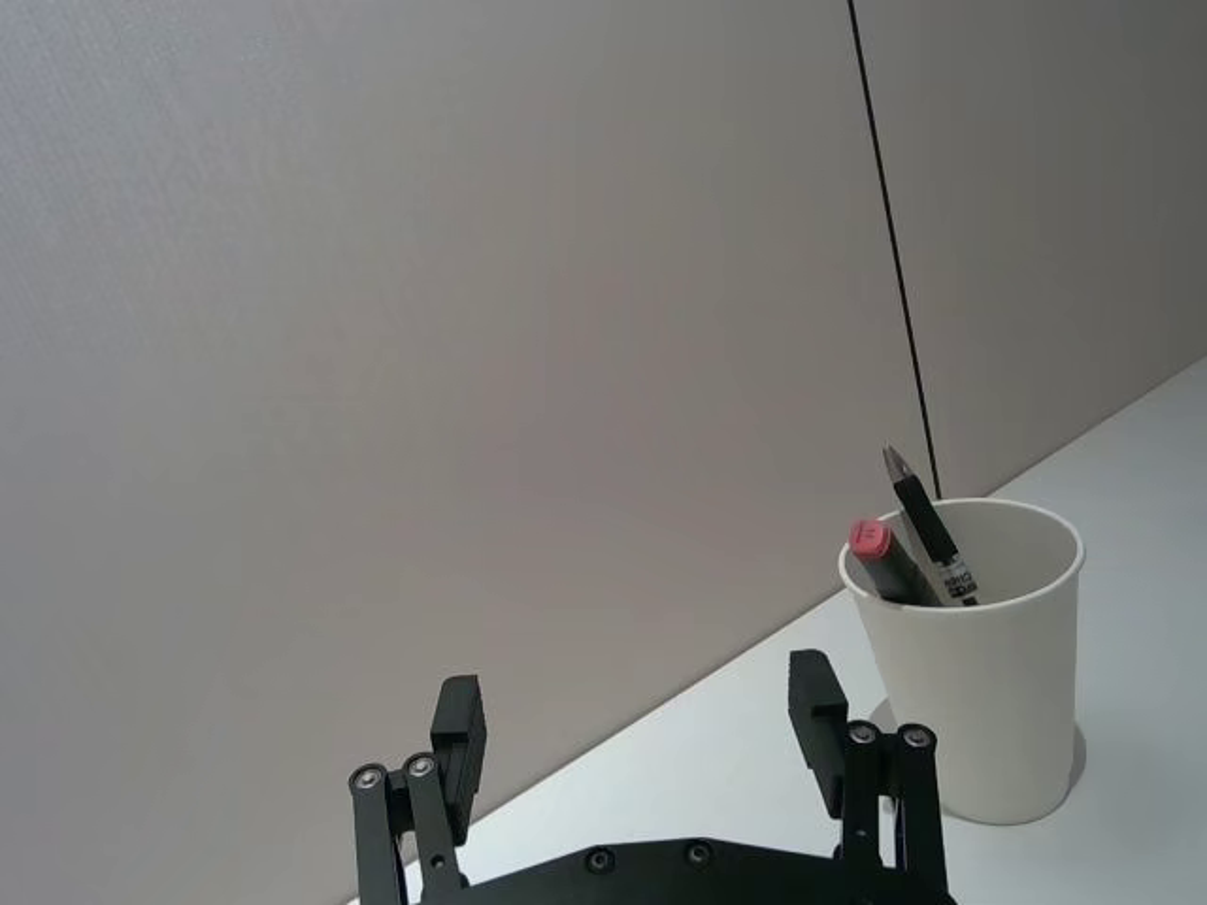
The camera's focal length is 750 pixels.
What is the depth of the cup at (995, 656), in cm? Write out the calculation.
True size ≈ 7.7 cm
Endpoints: (889, 697), (1076, 626)
Size in pixels = sqrt((1076 - 889)^2 + (697 - 626)^2) = 200 px
Distance from the camera = focal length * true size / size in pixels = 750 * 7.7 / 200 = 28.9 cm
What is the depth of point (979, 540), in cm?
33.0
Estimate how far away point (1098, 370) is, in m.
0.617
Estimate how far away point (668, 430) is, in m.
0.424
